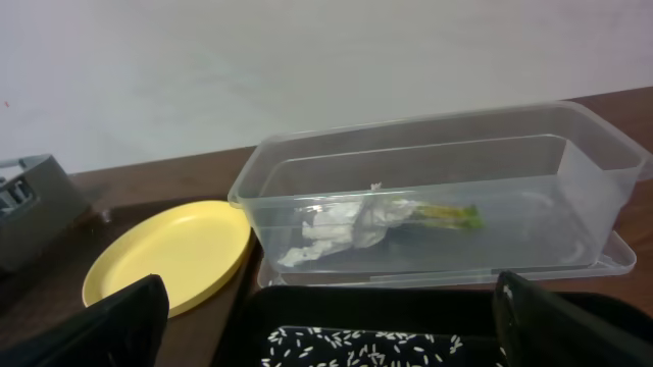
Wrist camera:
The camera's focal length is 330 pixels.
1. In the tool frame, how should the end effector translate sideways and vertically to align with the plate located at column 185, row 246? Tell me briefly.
Move 17.1 centimeters to the left and 16.7 centimeters down.
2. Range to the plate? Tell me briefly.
It's 40.3 centimeters away.
